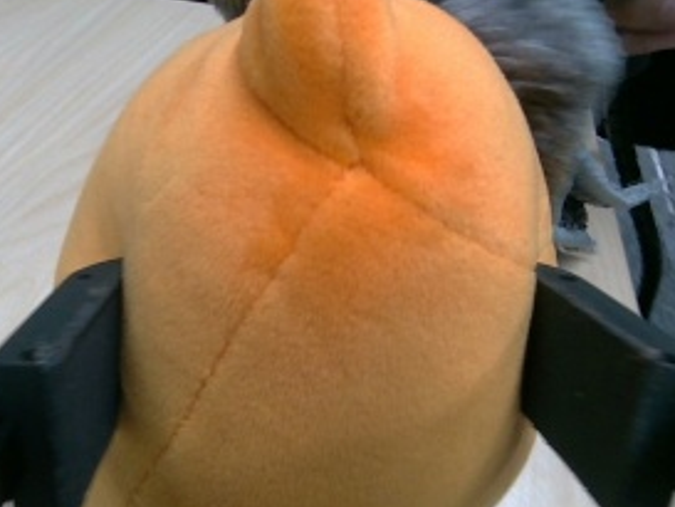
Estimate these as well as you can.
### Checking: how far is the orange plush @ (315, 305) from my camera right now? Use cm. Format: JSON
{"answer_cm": 6.9}

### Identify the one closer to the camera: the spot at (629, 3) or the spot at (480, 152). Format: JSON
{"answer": "spot at (480, 152)"}

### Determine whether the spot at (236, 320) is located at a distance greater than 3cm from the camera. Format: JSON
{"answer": true}

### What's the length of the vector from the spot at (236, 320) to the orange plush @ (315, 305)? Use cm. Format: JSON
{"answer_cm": 1.0}

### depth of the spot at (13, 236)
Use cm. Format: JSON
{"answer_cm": 21.1}

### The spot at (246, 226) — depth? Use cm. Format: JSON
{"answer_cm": 6.9}

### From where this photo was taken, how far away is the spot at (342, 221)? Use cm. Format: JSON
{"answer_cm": 6.9}

